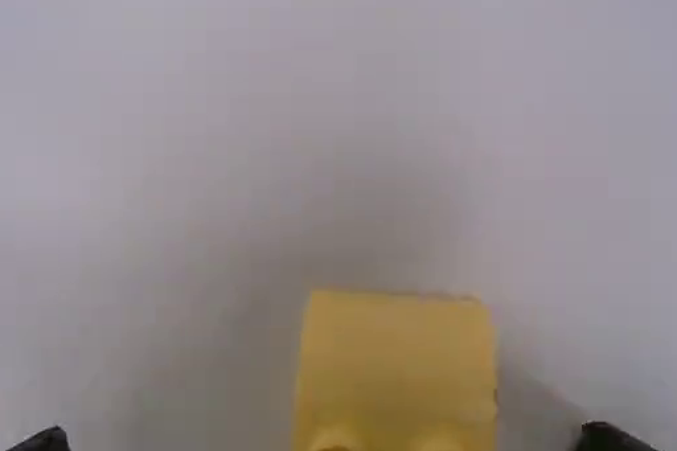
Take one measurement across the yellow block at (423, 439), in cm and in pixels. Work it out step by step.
Real size ~ 2.9 cm
Edge pixels: (294, 434), (494, 443)
Size in pixels = sqrt((494 - 294)**2 + (443 - 434)**2) = 200 px
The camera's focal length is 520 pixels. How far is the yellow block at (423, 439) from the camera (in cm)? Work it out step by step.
Depth = focal length * real size / size in pixels = 520 * 2.9 / 200 = 7.5 cm
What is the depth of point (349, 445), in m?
0.073
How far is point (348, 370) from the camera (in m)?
0.075
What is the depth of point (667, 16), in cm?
8.9
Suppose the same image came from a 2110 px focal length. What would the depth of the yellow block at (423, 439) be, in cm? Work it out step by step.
Depth = focal length * real size / size in pixels = 2110 * 2.9 / 200 = 30.6 cm
